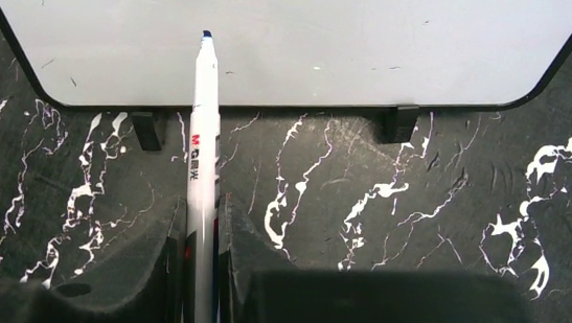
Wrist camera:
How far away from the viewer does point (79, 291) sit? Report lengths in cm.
Somewhere near 6.1 cm.
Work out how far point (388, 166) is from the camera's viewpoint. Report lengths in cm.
31.4 cm.
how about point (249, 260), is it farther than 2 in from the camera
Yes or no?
yes
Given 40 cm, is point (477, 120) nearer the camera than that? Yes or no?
yes
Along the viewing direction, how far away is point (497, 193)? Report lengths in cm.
32.1 cm or so.
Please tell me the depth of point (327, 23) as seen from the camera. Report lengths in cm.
Its depth is about 22.8 cm.
